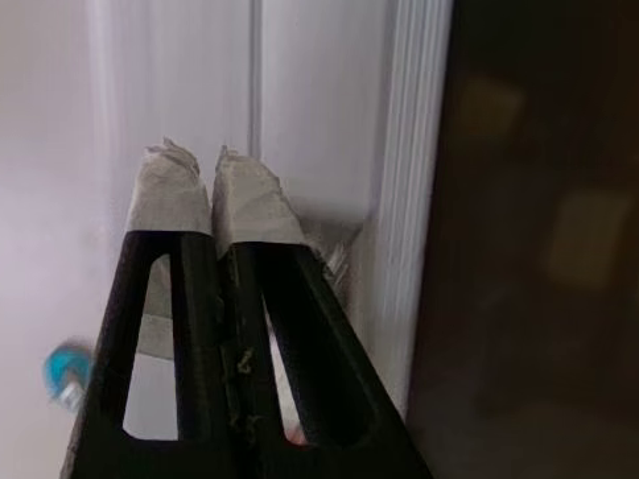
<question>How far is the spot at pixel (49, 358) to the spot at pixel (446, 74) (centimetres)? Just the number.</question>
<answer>31.9</answer>
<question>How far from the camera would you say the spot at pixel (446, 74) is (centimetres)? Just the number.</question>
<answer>36.2</answer>
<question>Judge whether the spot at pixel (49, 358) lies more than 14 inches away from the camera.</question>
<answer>Yes</answer>
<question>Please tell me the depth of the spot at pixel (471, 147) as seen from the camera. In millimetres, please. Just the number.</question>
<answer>379</answer>
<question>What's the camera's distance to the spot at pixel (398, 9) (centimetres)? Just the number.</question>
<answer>32.6</answer>
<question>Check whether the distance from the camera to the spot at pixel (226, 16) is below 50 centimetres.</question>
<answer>Yes</answer>
